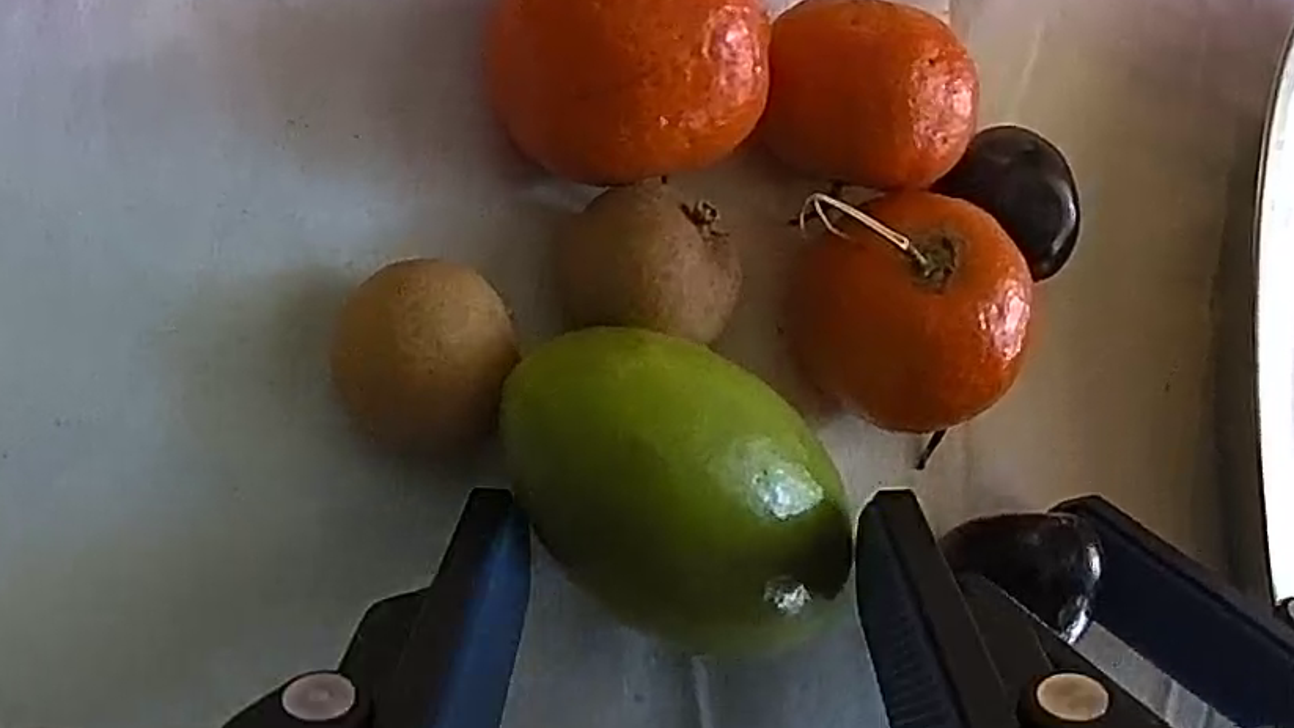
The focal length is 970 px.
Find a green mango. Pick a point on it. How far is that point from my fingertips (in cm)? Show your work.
Where the fingertips would meet: pixel (684, 523), depth ≈ 13.1 cm
Green mango: pixel (673, 486), depth ≈ 10.6 cm
Forward = object depth - fingertip depth = 10.6 - 13.1 = -2.5 cm
Right of the fingertips ≈ -0.1 cm
Down from the fingertips ≈ -1.1 cm
Straight-line distance = √(forward² + right² + down²) = √((-2.5)² + (-0.1)² + (-1.1)²) = 2.7 cm
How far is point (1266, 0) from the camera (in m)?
0.218
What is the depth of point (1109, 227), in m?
0.184
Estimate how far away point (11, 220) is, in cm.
11.3
